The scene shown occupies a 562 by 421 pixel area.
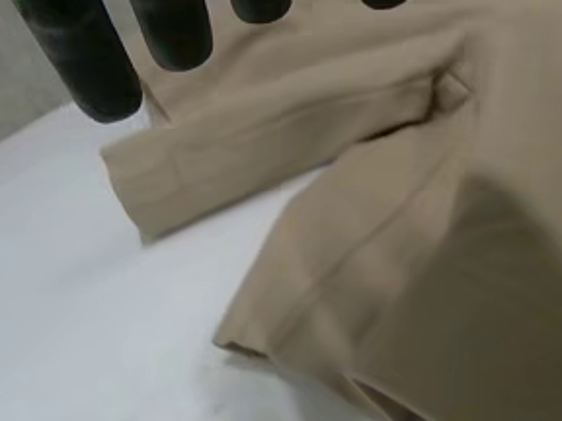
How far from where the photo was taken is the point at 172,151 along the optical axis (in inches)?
16.45

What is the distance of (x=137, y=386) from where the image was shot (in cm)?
30.5

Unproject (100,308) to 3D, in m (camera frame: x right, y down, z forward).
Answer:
(-0.084, 0.048, 0.378)

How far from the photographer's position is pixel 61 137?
0.698 m

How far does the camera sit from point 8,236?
21.39 inches

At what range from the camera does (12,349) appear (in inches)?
15.28

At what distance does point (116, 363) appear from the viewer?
0.327 m

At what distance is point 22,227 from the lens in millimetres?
545

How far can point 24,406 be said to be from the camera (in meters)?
0.336

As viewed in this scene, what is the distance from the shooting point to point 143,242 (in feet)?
1.391
